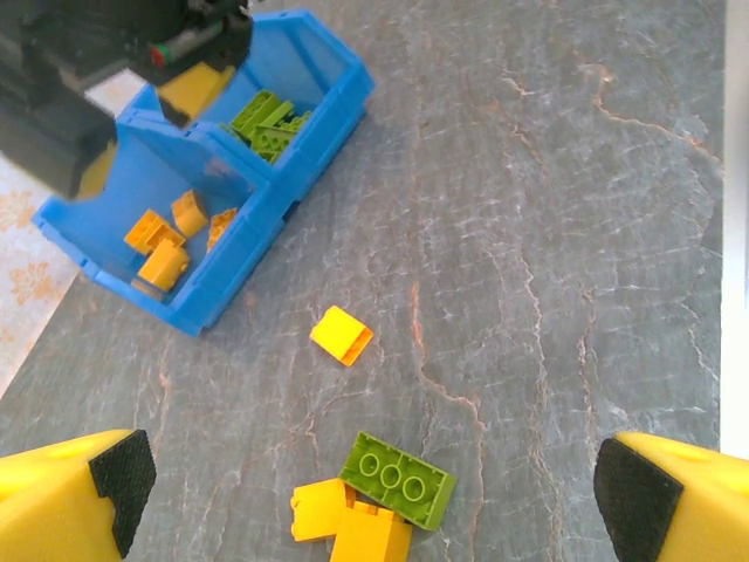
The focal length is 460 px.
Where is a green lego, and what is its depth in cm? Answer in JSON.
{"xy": [389, 474], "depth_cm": 27.5}
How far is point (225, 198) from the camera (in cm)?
52.6
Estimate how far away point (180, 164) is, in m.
0.507
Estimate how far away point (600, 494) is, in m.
0.092
